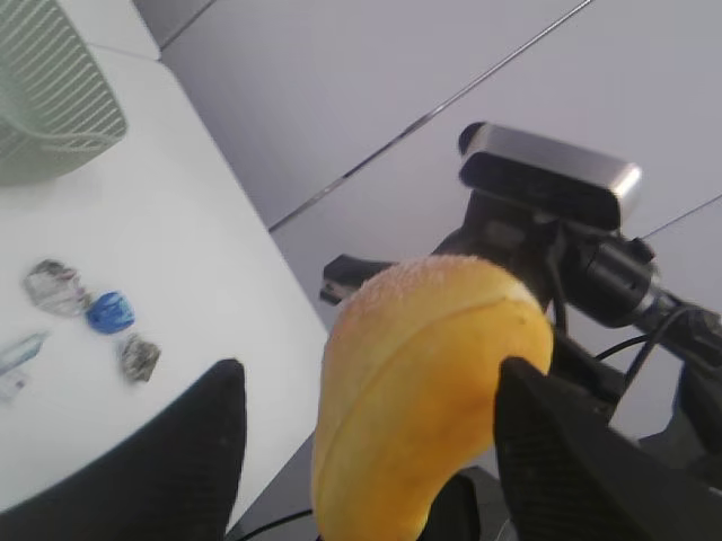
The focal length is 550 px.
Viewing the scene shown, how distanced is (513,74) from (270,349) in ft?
2.013

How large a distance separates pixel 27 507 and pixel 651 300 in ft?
1.375

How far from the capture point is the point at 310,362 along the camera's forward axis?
81.1 centimetres

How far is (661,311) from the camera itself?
40.8 cm

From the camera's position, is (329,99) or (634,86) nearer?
(634,86)

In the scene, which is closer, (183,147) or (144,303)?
(144,303)

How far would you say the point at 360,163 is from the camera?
105.7 cm

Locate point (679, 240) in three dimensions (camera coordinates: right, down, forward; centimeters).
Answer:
(53.9, -2.0, 95.1)

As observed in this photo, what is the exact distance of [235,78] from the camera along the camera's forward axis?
1.076m

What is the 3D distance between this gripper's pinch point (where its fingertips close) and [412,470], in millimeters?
28

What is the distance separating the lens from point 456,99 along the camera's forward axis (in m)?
0.984

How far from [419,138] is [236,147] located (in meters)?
0.369

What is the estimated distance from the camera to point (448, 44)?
3.155 ft

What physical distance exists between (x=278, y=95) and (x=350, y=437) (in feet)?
3.280

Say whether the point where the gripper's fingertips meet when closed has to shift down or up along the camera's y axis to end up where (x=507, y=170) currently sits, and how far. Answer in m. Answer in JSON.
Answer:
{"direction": "up", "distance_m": 0.074}

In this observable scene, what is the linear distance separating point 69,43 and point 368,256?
0.649m

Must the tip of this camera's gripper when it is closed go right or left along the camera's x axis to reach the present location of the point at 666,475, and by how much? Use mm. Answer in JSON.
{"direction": "right", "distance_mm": 39}

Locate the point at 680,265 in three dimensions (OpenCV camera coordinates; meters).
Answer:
(0.545, 0.023, 0.959)

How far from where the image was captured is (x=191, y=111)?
3.008ft

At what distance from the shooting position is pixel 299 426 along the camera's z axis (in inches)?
27.80

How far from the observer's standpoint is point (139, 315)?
1.901 feet

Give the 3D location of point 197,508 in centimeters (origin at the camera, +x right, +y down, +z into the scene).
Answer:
(-2.7, 4.2, 9.1)

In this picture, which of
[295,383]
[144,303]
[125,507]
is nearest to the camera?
[125,507]

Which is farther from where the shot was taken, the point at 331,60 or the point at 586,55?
the point at 331,60

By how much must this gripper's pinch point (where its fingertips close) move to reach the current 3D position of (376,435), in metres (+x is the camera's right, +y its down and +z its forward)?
(0.001, 0.013, 0.014)

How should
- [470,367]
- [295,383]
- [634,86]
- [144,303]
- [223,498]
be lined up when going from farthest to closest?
[634,86] → [295,383] → [144,303] → [470,367] → [223,498]

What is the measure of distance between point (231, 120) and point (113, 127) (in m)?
0.546
